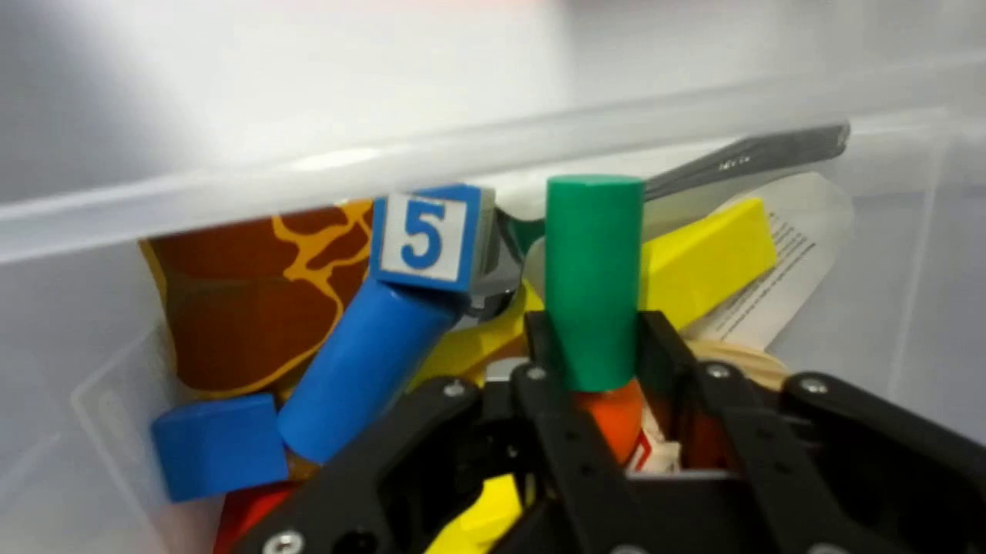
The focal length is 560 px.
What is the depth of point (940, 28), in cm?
19.7
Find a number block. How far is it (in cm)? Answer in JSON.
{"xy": [423, 237], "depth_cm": 15.6}
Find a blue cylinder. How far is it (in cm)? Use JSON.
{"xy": [365, 368], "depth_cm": 16.8}
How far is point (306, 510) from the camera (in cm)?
8.6
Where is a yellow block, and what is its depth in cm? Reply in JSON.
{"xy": [709, 262], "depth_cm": 19.2}
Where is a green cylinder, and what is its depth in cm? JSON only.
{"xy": [593, 253], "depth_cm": 15.4}
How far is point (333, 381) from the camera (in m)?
0.169
